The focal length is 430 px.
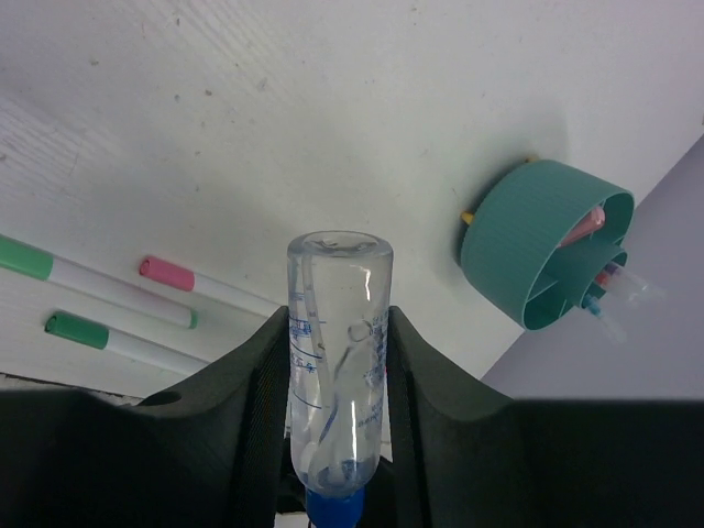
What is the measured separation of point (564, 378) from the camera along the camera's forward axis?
2.202 feet

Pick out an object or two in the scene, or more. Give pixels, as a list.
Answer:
- clear tube (339, 363)

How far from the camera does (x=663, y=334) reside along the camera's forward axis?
634mm

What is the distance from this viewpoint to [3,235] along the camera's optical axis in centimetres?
19.5

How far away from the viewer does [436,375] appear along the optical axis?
8.9cm

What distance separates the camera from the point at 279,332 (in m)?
0.12

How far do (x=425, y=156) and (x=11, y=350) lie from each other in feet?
0.94

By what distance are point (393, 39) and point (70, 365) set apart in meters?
0.27

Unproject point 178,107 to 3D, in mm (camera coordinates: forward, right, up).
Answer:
(209, -89, 79)

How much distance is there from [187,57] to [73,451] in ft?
0.68

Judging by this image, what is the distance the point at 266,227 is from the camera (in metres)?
0.28

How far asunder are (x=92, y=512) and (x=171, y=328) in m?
0.26

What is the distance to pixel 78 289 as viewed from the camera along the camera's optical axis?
0.23 meters

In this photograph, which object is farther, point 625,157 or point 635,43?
point 625,157

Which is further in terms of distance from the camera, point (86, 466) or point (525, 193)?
point (525, 193)

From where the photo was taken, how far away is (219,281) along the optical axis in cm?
28.0

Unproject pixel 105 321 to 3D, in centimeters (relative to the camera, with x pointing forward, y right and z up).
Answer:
(24.7, -14.7, -3.2)

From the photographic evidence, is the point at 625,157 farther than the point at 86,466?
Yes
